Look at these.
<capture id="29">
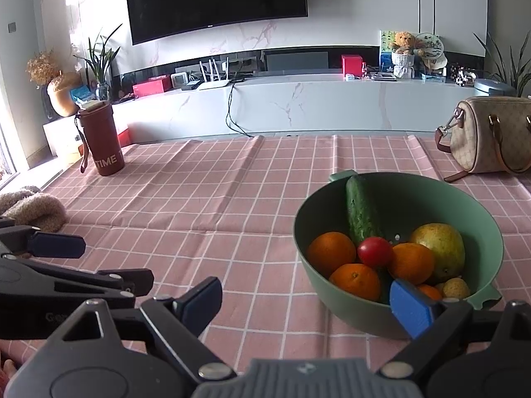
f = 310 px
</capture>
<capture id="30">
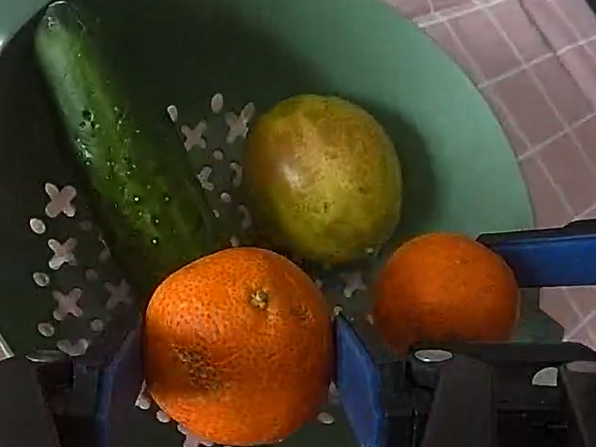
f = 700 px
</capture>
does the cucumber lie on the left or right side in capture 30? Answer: left
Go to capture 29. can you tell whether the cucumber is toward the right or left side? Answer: right
